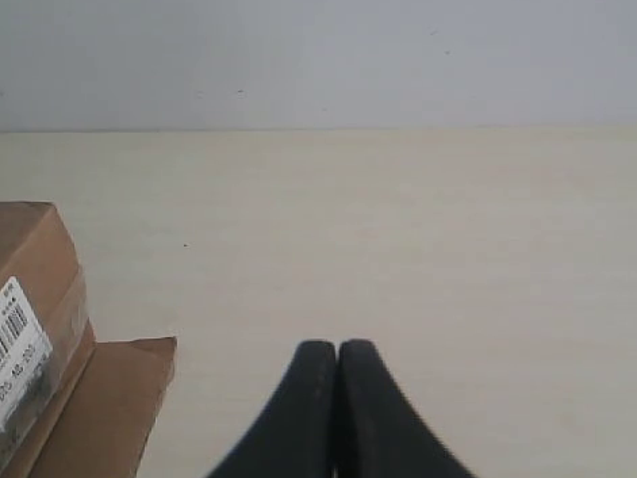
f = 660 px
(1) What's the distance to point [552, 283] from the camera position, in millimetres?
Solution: 464 millimetres.
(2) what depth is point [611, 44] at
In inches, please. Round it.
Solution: 25 inches.
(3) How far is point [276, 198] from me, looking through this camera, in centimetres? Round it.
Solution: 58 centimetres.
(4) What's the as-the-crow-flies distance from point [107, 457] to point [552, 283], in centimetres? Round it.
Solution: 30 centimetres.
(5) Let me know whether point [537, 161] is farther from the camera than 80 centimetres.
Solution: No.
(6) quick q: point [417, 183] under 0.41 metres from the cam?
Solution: No.
